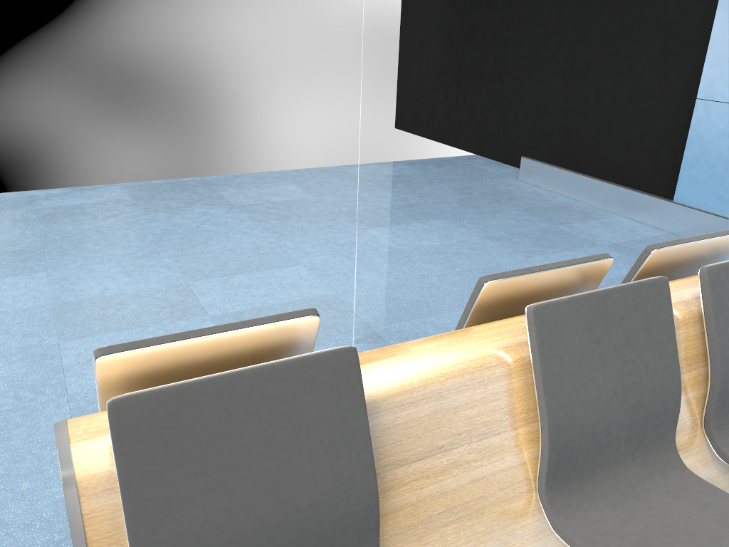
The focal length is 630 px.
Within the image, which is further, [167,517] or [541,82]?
[541,82]

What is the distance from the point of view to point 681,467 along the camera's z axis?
1.77 m

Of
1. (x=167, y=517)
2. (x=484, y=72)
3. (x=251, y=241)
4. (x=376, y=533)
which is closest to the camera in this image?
(x=167, y=517)

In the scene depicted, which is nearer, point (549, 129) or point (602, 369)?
point (602, 369)

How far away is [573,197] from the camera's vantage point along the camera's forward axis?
5917 mm

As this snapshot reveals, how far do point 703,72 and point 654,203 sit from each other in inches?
41.2

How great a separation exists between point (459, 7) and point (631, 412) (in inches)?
271

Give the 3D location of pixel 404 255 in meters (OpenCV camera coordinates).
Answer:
(0.27, -0.13, 4.37)

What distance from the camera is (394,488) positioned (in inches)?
56.2

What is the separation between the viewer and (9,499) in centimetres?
210

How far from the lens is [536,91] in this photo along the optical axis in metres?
6.64

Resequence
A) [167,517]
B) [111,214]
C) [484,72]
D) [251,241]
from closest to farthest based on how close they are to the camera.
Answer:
1. [167,517]
2. [251,241]
3. [111,214]
4. [484,72]

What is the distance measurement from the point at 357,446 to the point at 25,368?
217 centimetres

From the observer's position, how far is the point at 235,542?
119 centimetres

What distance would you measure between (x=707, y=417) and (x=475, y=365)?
0.85m

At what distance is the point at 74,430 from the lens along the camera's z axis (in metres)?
1.19

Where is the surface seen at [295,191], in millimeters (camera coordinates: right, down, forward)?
(-641, -760, 5834)

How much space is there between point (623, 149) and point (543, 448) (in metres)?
4.90

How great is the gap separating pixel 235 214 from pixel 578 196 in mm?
3132

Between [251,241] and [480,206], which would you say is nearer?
[251,241]

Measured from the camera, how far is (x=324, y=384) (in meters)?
1.28

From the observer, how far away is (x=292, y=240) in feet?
15.0

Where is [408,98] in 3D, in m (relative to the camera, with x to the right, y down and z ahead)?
(0.61, -2.45, 8.85)
